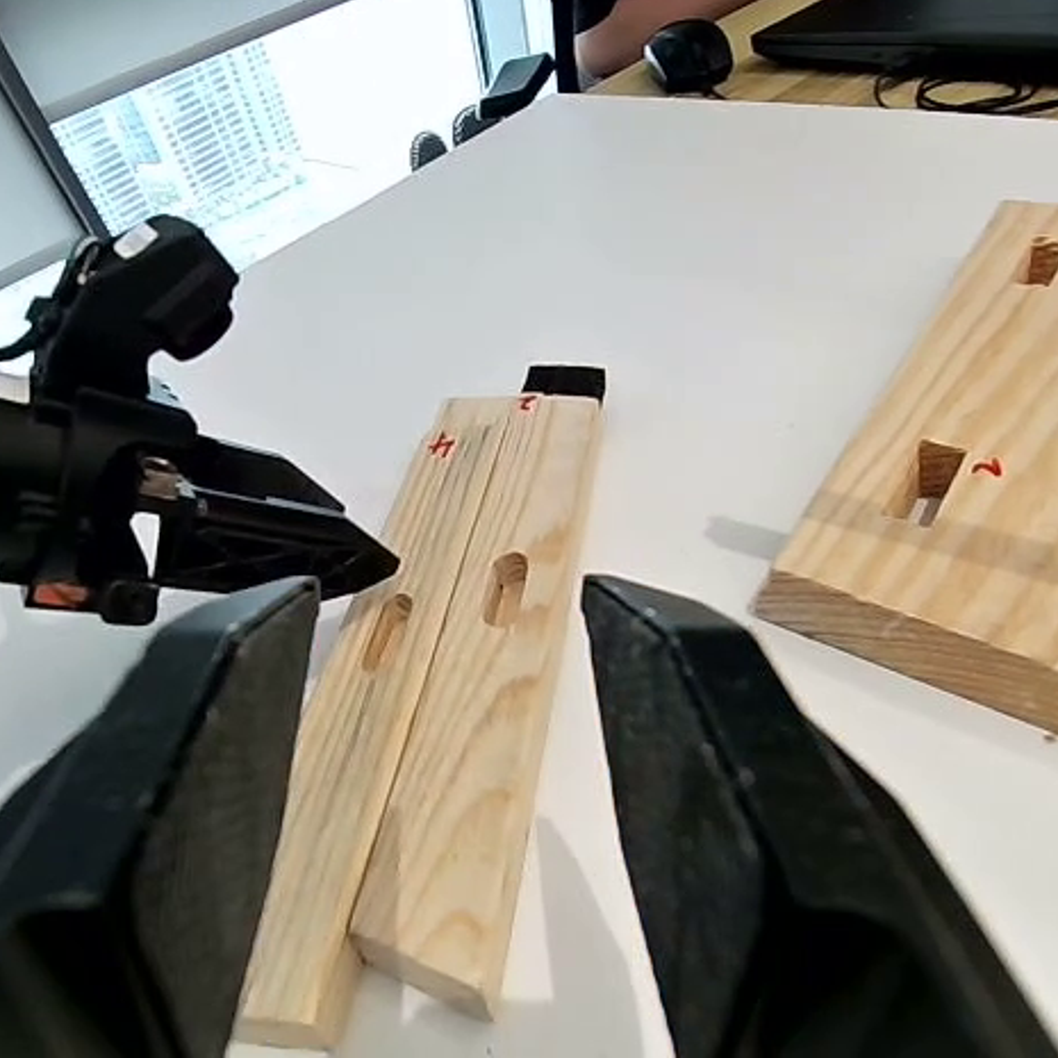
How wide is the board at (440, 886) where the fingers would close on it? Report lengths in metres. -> ~0.036 metres.
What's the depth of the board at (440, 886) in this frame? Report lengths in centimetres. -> ~16.6 centimetres.
